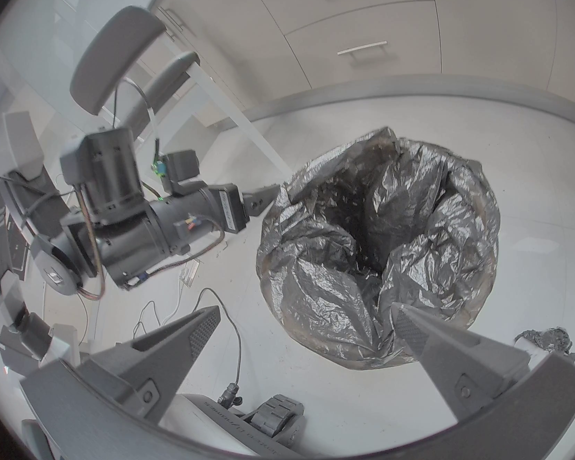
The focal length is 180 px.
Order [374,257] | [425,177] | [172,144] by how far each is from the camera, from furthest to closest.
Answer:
1. [172,144]
2. [374,257]
3. [425,177]

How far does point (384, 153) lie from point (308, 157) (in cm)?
44.5

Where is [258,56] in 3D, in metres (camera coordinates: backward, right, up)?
(-0.482, -0.120, 0.630)

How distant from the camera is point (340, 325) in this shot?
139 millimetres

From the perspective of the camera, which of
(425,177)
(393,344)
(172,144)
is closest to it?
(393,344)

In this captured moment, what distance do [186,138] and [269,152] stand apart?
85.1cm

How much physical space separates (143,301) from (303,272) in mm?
1169

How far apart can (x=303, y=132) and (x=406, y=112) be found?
39.2 centimetres

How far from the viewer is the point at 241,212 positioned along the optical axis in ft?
0.603

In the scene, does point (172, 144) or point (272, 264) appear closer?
point (272, 264)

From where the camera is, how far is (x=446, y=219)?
5.31 inches

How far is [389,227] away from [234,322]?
49.5 cm

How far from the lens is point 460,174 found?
0.115 meters

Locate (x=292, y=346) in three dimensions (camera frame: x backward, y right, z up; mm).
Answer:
(-389, 7, -280)

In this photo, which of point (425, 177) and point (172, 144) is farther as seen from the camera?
point (172, 144)

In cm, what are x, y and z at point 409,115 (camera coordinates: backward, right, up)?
(-43.6, 39.5, 37.1)

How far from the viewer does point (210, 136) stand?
42.10 inches

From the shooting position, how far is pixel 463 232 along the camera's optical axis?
116 millimetres

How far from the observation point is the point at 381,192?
197mm

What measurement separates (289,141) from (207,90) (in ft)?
1.450

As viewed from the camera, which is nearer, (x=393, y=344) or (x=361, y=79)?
(x=393, y=344)

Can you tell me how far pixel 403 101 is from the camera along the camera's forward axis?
0.465 metres

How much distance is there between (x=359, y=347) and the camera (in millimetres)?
123
